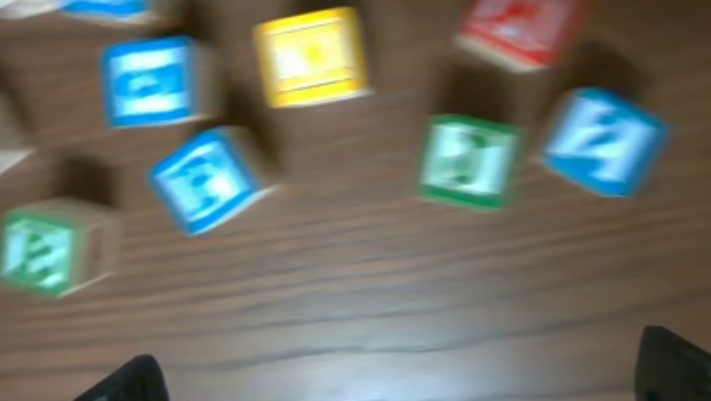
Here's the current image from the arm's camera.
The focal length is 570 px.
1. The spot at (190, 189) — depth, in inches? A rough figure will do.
Maybe 8 inches.
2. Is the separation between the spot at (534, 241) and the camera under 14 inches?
Yes
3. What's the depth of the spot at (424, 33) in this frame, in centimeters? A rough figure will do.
The camera is 22 centimeters from the spot at (424, 33).
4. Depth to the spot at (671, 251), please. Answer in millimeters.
The spot at (671, 251) sits about 220 millimeters away.
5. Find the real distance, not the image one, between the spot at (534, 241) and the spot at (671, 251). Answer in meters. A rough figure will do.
It's about 0.05 meters.
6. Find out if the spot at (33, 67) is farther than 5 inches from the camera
Yes
